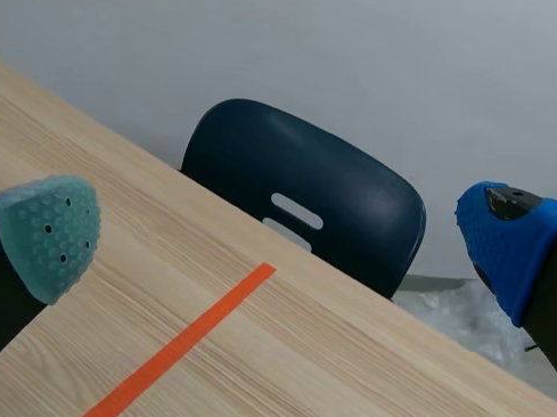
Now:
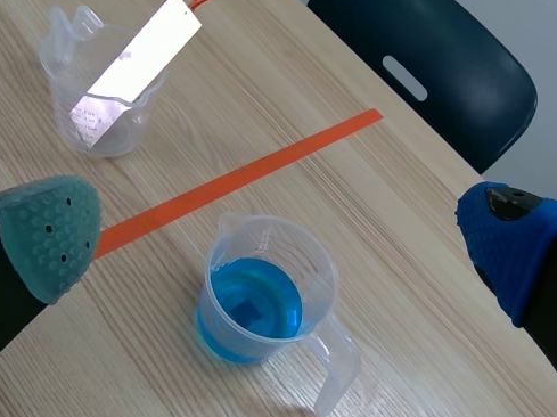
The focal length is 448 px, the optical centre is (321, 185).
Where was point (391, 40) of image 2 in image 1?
[275, 177]
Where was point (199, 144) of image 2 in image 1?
[59, 376]
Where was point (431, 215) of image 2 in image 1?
[348, 370]
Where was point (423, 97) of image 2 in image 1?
[319, 225]
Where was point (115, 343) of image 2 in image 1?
out of view
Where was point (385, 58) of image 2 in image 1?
[273, 196]
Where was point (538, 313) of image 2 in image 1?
on the gripper
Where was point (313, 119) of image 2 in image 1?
[198, 297]
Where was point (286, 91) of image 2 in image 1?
[163, 274]
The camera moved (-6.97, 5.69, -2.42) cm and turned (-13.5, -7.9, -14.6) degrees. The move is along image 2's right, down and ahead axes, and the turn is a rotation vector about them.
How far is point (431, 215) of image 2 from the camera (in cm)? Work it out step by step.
Same point in image 1: (348, 370)
Lens distortion: small
With the camera's turn undone = (348, 370) rotated by (13.5, 7.9, 14.6) degrees = (374, 266)
Shift in x = 374 - 431 = -57 px
Pixels from centre = 374 - 321 = 53 px
Depth = (focal length * move right - pixels from centre * move ahead) / shift = (448 * (-6.97) - 53 * (-2.42)) / (-57) = (-3122.56 - (-128.26)) / (-57) = -2994.3 / (-57) = 52.5 cm
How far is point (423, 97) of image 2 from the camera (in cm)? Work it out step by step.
Same point in image 1: (319, 225)
Lens distortion: small
With the camera's turn undone = (319, 225) rotated by (13.5, 7.9, 14.6) degrees = (384, 126)
Shift in x = 384 - 423 = -39 px
Pixels from centre = 384 - 321 = 63 px
Depth = (focal length * move right - pixels from centre * move ahead) / shift = (448 * (-6.97) - 63 * (-2.42)) / (-39) = (-3122.56 - (-152.46)) / (-39) = -2970.1 / (-39) = 76.2 cm
